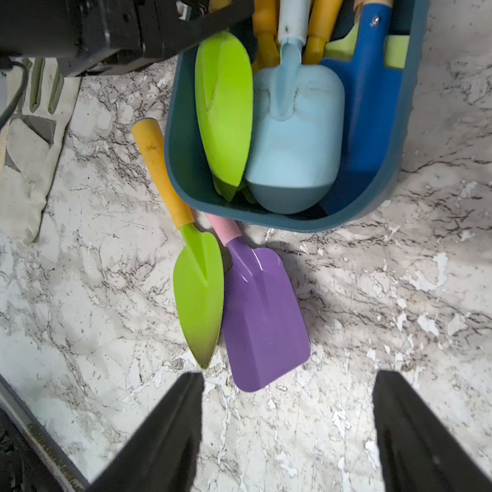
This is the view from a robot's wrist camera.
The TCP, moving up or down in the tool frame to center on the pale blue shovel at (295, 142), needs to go 33 millimetres up.
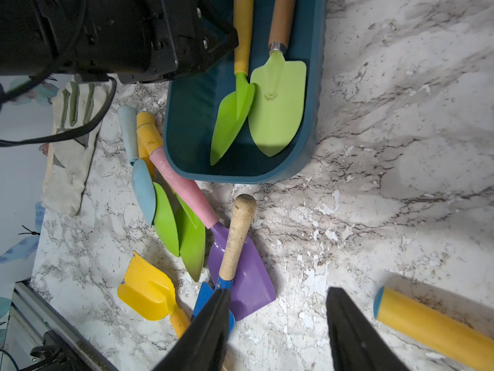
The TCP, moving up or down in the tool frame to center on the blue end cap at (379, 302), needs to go 61 millimetres down.
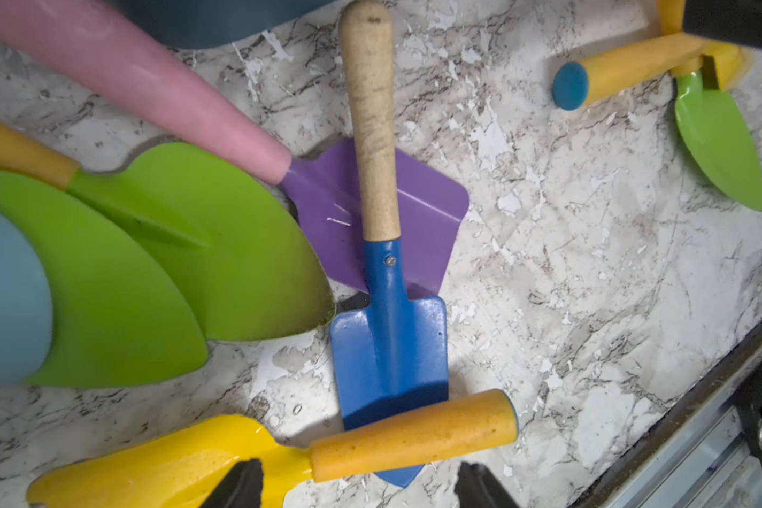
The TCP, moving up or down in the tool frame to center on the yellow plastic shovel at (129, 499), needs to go 52 millimetres down.
